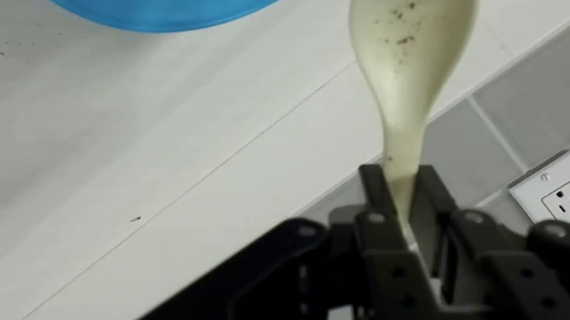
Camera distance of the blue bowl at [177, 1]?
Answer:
Somewhere near 233 millimeters.
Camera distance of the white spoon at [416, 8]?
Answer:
Somewhere near 138 millimeters.
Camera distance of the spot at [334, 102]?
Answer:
Somewhere near 547 millimeters.
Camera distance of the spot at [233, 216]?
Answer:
Somewhere near 595 millimeters.
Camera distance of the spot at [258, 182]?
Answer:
Somewhere near 583 millimeters.
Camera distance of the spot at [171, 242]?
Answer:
Somewhere near 629 millimeters.
